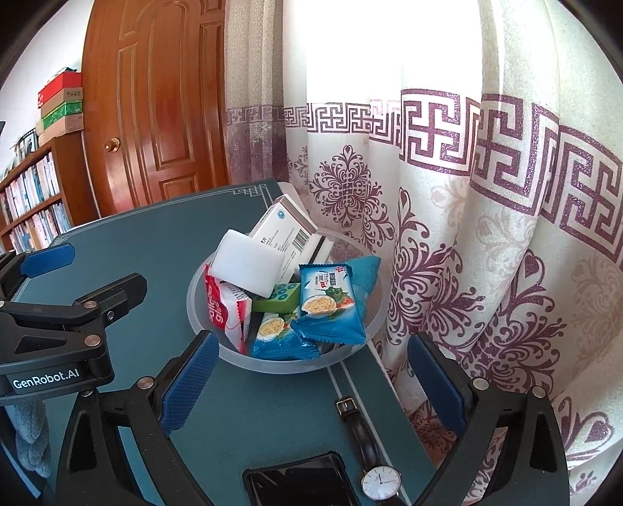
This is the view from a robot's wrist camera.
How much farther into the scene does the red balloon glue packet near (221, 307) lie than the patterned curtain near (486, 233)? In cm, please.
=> 11.4
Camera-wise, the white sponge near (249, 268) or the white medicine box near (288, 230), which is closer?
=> white sponge
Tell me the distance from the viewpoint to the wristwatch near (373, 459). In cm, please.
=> 13.2
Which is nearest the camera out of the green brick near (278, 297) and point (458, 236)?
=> point (458, 236)
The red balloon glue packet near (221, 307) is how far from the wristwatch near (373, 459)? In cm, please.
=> 18.3
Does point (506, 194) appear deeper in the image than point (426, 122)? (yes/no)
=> No
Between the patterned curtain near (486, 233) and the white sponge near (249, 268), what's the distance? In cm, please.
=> 18.0
